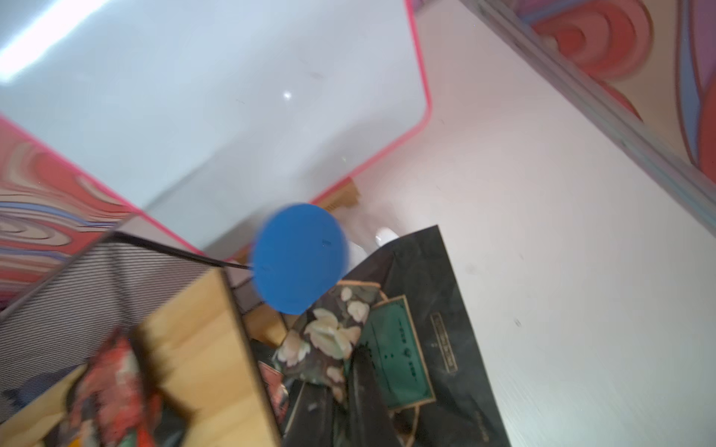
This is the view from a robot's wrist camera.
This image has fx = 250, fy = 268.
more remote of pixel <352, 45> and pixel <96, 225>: Pixel <96, 225>
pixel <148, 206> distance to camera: 27.4 cm
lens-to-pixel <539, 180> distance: 32.6 cm
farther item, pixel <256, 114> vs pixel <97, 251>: Pixel <256, 114>
